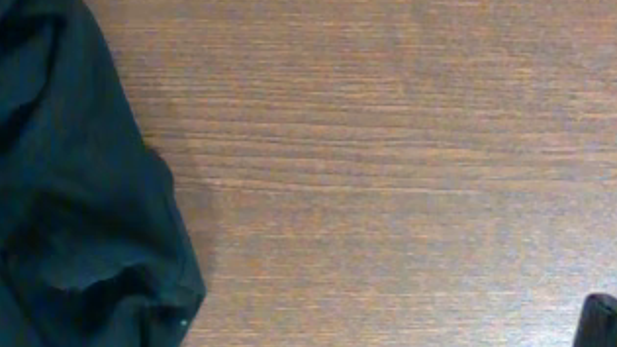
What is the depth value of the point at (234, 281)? 33.7 centimeters
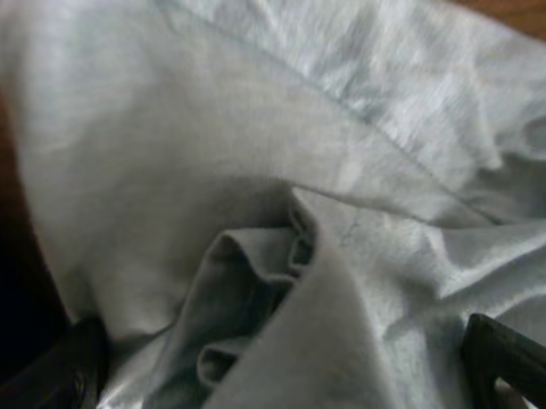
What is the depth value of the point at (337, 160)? 10.9 centimeters
